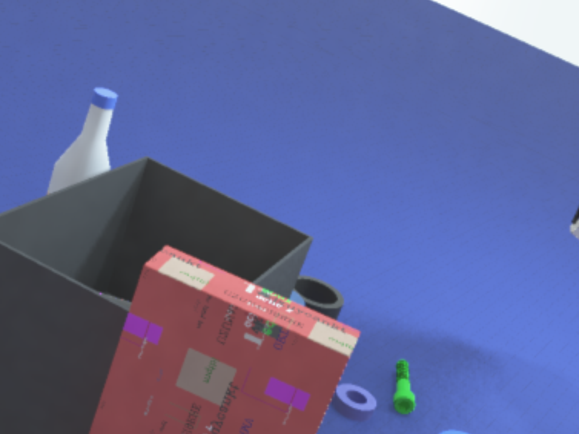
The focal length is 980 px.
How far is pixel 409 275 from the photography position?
1873 mm

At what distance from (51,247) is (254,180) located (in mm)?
887

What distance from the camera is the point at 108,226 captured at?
52.11 inches

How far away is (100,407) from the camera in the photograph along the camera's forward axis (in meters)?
0.928

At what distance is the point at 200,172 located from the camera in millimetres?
1982

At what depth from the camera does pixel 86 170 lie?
4.201 feet

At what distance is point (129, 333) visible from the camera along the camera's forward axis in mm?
896

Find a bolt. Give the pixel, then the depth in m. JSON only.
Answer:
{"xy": [403, 387], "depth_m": 1.421}

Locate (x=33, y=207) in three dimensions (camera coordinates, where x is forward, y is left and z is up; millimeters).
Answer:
(1107, 288, 10)

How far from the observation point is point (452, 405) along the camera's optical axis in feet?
4.827

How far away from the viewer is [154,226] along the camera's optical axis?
4.487ft

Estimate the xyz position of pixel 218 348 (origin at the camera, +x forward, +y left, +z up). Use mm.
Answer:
(877, 63, -119)
